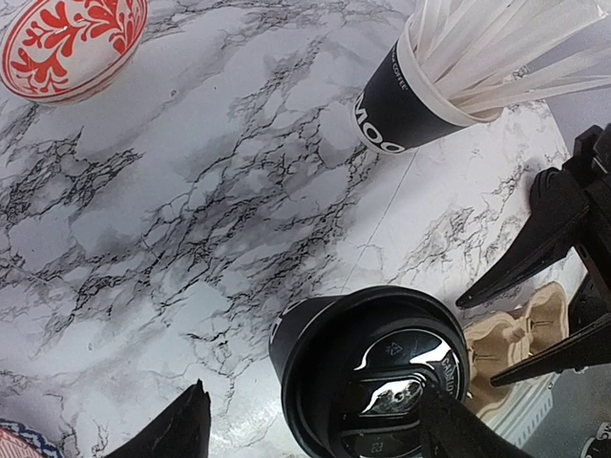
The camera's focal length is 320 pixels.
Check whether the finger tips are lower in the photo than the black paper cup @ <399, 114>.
Yes.
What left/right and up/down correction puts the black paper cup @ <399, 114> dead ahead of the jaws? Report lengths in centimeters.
Right 5.8 cm / up 7.7 cm.
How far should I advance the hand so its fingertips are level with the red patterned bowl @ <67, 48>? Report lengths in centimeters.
16.1 cm.
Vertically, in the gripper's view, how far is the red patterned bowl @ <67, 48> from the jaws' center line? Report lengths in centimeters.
Up 15.0 cm.
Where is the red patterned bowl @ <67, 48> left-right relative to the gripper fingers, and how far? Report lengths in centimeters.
Left 19.8 cm.
